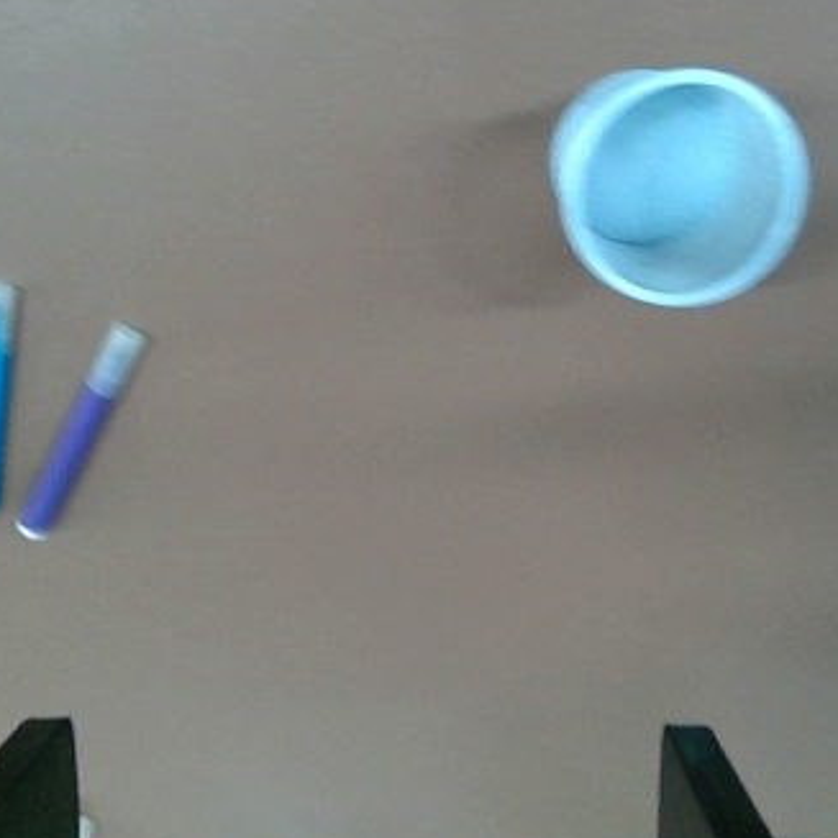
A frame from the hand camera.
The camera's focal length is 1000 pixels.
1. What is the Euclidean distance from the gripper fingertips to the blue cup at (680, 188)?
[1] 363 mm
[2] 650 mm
1
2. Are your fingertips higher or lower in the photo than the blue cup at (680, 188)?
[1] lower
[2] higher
1
